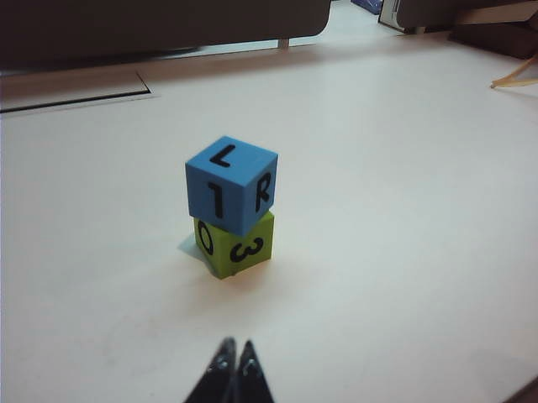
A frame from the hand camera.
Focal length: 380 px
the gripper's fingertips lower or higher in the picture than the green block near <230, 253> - Lower
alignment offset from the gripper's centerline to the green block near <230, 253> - Left 29 mm, down 104 mm
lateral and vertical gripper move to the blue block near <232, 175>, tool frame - Left 23 mm, down 33 mm
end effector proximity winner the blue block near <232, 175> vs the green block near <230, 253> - The blue block
